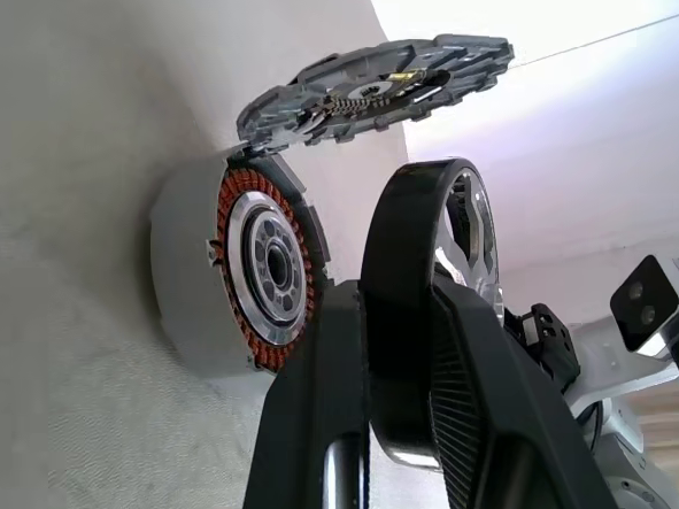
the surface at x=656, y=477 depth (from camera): 10.2 in
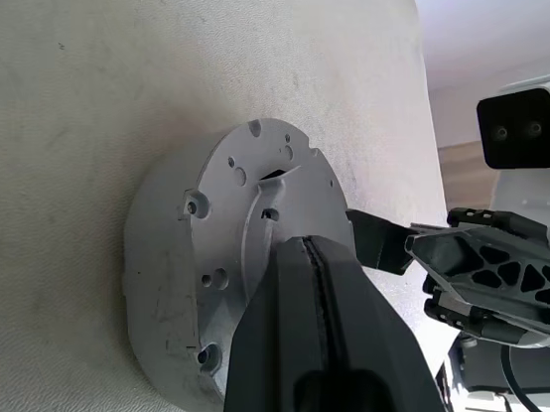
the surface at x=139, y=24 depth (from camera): 5.1 in
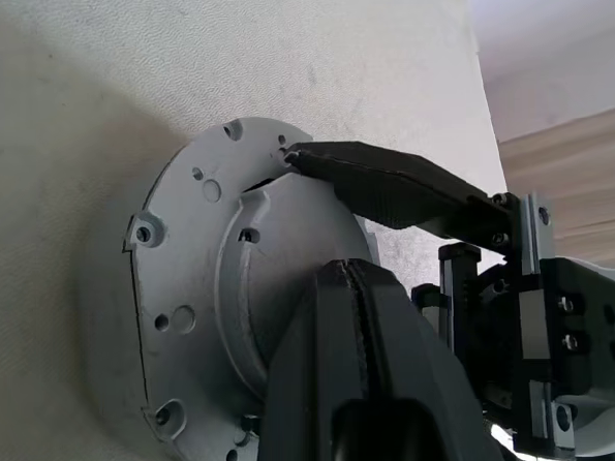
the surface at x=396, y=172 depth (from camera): 4.6 in
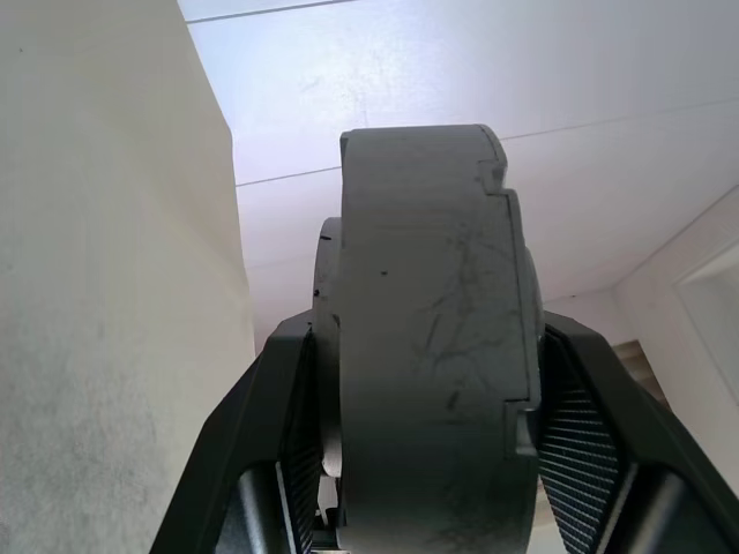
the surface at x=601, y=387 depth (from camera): 2.7 in
